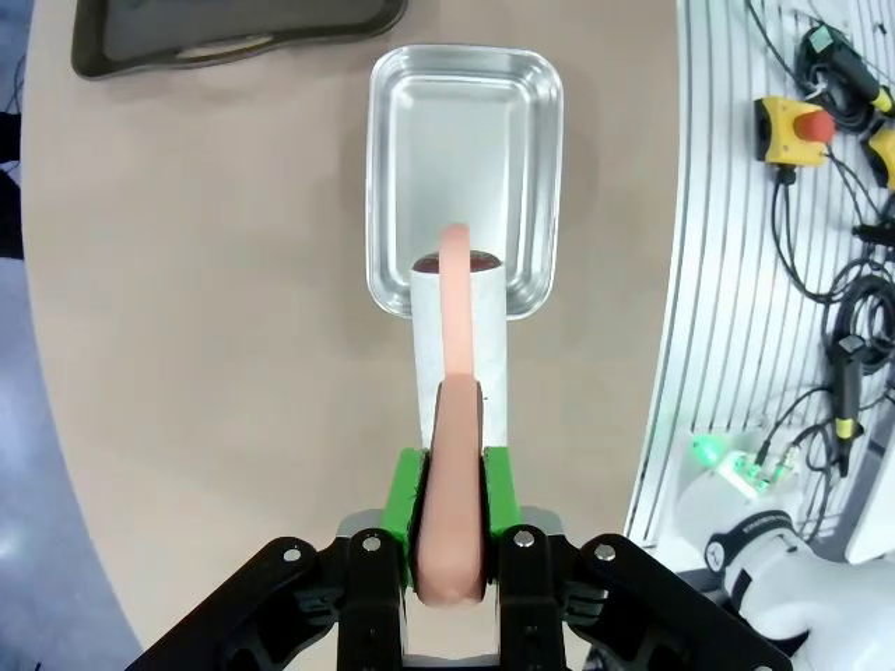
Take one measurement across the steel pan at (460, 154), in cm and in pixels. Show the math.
Real size ≈ 12.9 cm
Opposite edges: (365, 180), (560, 183)
Size in the image = √((560 − 365)² + (183 − 180)²) = 195 px
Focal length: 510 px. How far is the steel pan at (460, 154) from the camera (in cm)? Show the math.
Distance = focal length × real size ÷ size in the image = 510 × 12.9 ÷ 195 = 33.7 cm
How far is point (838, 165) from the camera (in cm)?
50.7
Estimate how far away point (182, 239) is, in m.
0.372
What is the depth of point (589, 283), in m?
0.401
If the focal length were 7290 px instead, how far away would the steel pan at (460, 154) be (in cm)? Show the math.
Distance = focal length × real size ÷ size in the image = 7290 × 12.9 ÷ 195 = 482.3 cm
